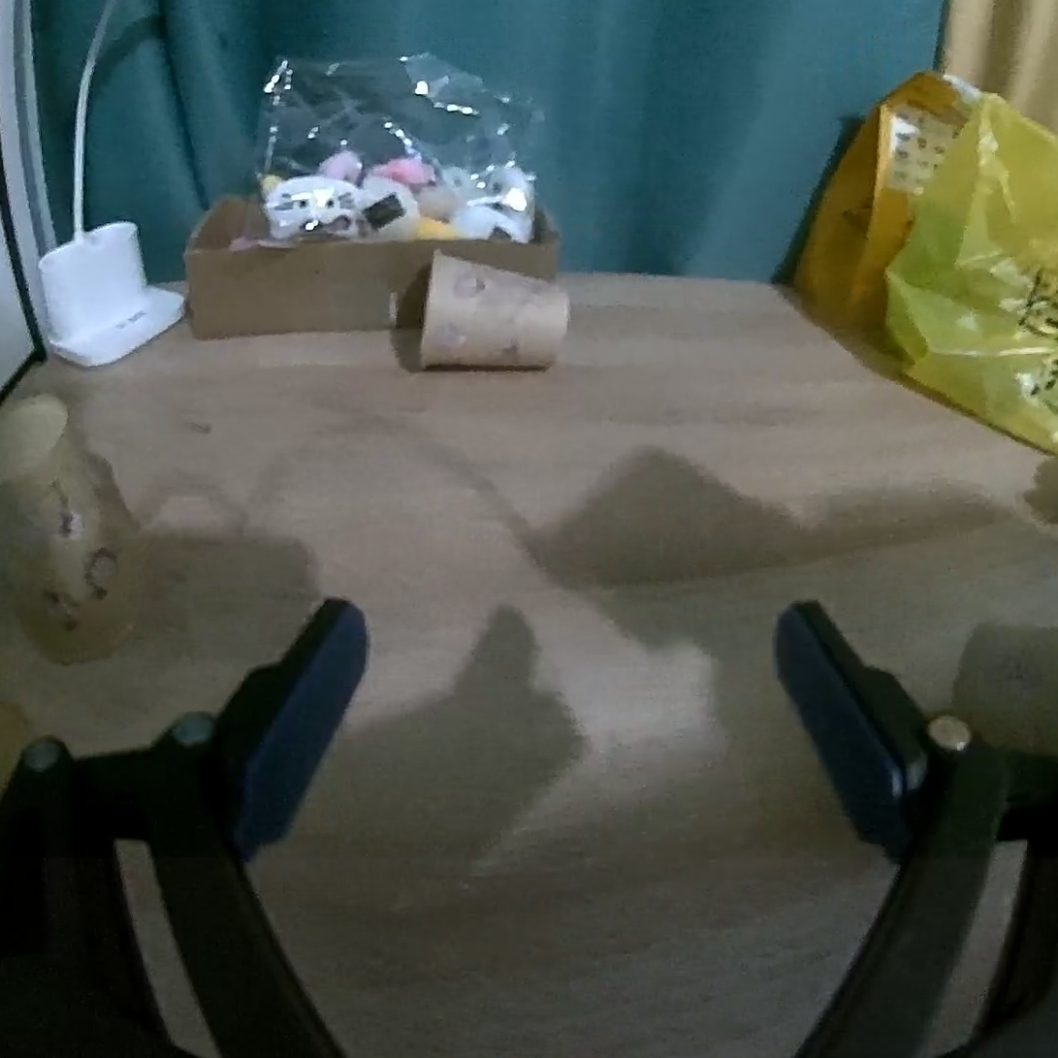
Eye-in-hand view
The physical width of the fallen cup comes out to 8.4 cm.
The yellow bag at (x=1026, y=293) and the table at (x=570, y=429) are 38.4 cm apart.
